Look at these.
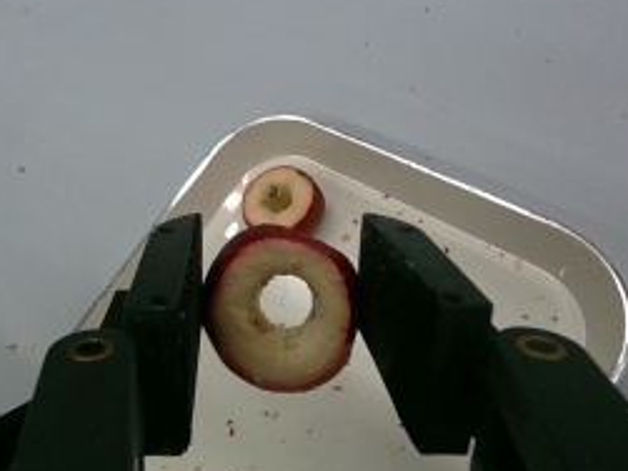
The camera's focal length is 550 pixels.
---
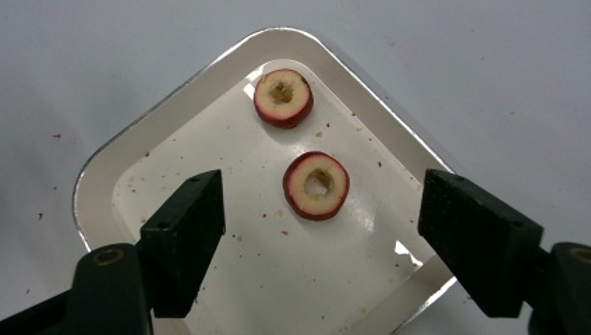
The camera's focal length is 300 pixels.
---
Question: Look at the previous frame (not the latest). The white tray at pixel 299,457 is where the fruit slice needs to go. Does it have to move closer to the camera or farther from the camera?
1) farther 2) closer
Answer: 1

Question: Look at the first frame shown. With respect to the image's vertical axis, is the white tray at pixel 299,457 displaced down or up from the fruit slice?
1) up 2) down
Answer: 2

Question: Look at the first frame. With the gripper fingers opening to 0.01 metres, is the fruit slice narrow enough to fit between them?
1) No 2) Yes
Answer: 1

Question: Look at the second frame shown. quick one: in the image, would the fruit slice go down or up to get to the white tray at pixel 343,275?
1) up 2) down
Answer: 2

